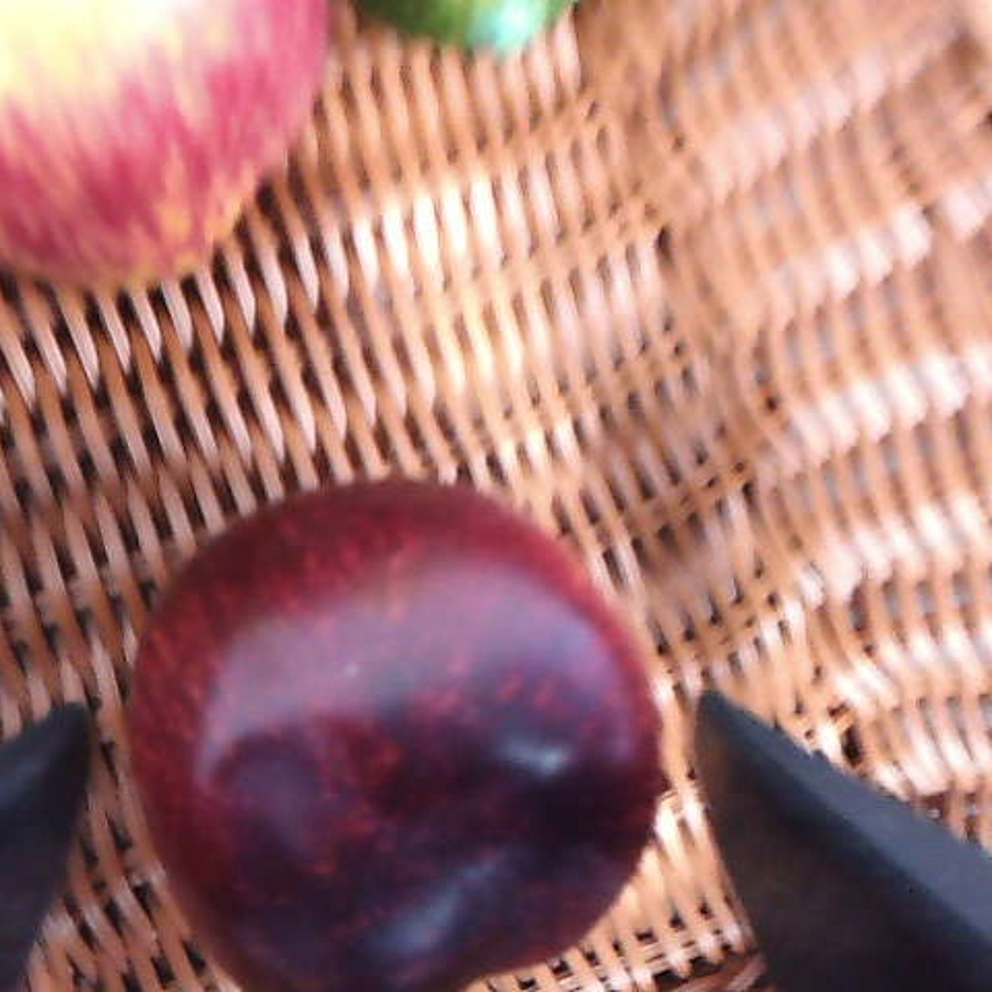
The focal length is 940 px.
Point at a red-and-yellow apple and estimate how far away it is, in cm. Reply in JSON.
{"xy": [27, 125], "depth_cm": 9.5}
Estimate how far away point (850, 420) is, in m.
0.139
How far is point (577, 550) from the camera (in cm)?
15.6
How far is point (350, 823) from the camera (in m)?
0.091
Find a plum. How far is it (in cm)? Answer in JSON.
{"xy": [397, 734], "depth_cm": 9.2}
